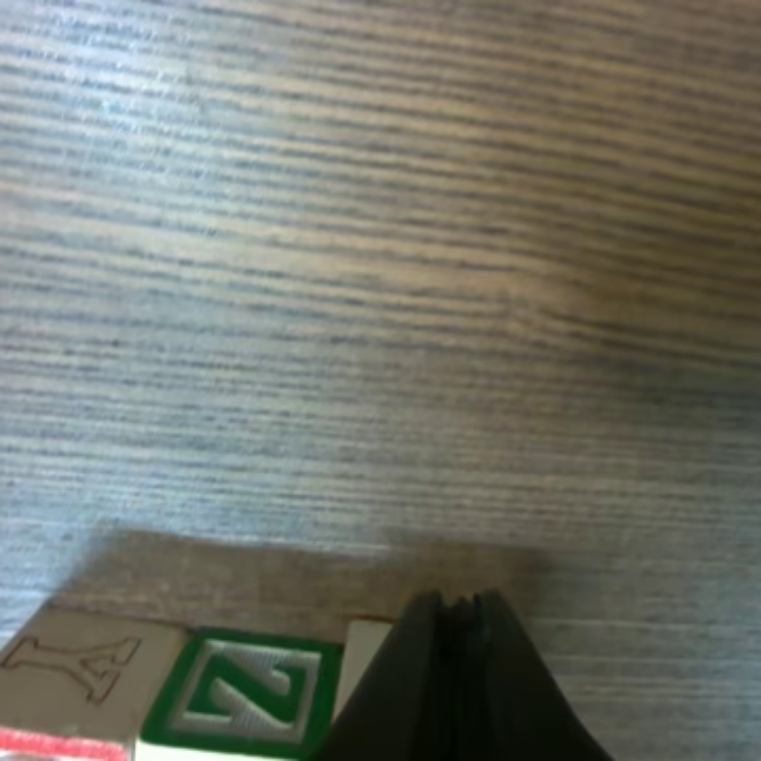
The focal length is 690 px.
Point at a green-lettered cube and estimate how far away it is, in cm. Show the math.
Location: (242, 707)
Opposite edges: (159, 695), (335, 695)
Apparent span = 335 - 159 = 176 px
Physical span ~ 3.0 cm
Depth = focal length * physical span / apparent span = 690 * 3.0 / 176 = 11.8 cm
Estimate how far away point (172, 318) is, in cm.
11.8
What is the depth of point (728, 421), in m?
0.129
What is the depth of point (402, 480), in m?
0.129
